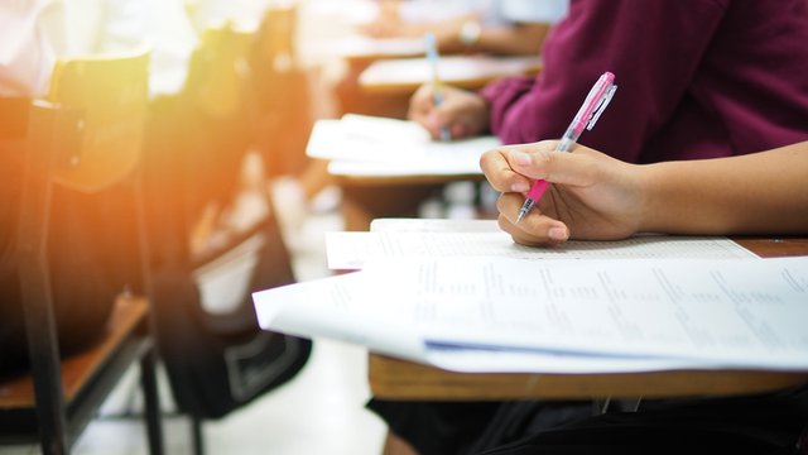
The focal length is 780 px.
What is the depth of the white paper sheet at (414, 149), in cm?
119.5
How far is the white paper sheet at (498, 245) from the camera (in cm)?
66.9
